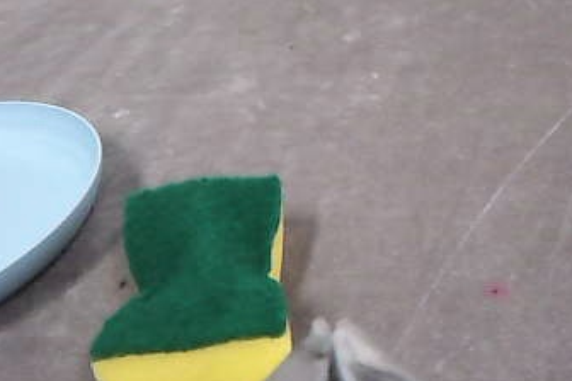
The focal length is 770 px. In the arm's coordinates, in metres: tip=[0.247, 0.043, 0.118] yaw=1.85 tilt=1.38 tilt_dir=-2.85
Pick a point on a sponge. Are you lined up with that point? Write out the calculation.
Sponge: pixel (196, 290)
Going straight down, the gripper lands: below the image
Error right in the image ≈ -0.055 m
Error up in the image ≈ 0.114 m
Image right, in the arm's axes = (cos(yaw), sin(yaw)) = (cos(1.85), sin(1.85)) = (-0.276, 0.961)
Image up, in the arm's axes = (-sin(yaw), cos(yaw)) = (-0.961, -0.276)
Move = error right × image right + error up × image up = -0.055 × (-0.276, 0.961) + 0.114 × (-0.961, -0.276) = (-0.094, -0.084) m
New position = tip + move = (0.247, 0.043) + (-0.094, -0.084) = (0.153, -0.041) m
Distance to move = √((-0.094)² + (-0.084)²) = 0.126 m
Lined up (within 0.02 m)? 0.126 ≥ 0.02, so no
